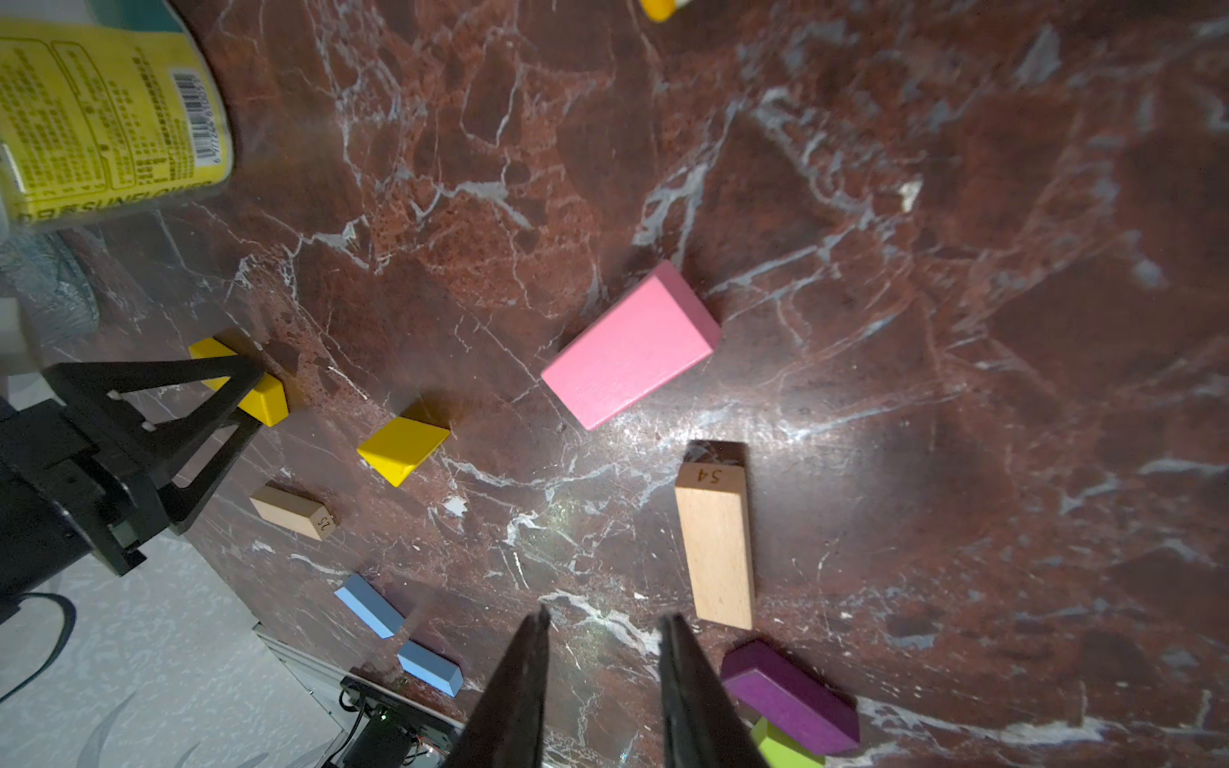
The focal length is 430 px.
Question: If a second camera were placed far out along the first camera's view direction, facing back at it, which object would it see as more distant, the pink block at 659,331 or the yellow block at 407,441?
Answer: the pink block

Question: Making a collage where they overlap and the real depth order is kept, which of the tan block at 296,513 or the pink block at 659,331 goes behind?
Answer: the tan block

Question: If a person looks straight into the lens, is the tan block at 296,513 on their right side relative to the pink block at 659,331?
Answer: yes

Question: From the camera's view, which side of the pink block at 659,331 should you push, right or left, to slide it away from the tan block at 296,513?
Answer: left

